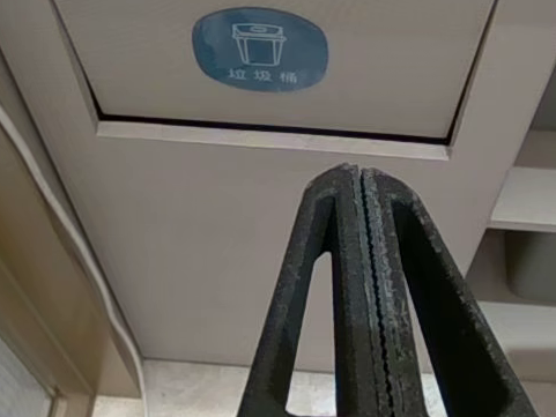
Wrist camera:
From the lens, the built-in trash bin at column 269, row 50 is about 56.4cm away.
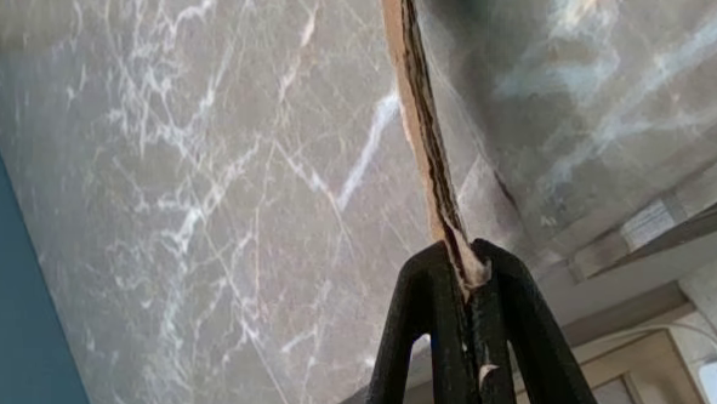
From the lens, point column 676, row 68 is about 10.4cm away.
